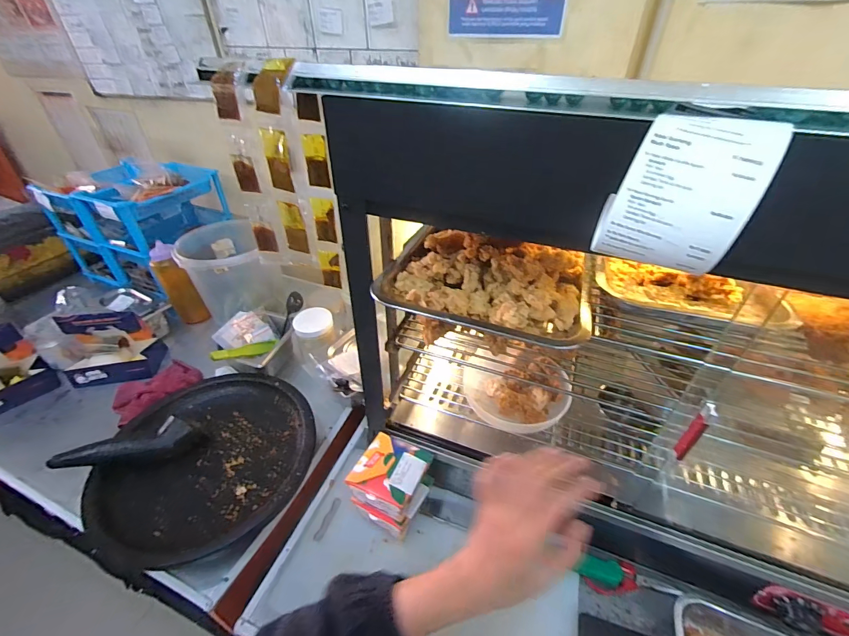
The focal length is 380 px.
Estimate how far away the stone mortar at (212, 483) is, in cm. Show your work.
Edge pixels: (83, 526), (314, 417)
True size ≈ 48.3 cm
Size in pixels = √((314 − 83)² + (526 − 417)²) = 255 px
Depth = focal length × true size ÷ size in pixels = 380 × 48.3 ÷ 255 = 72.0 cm
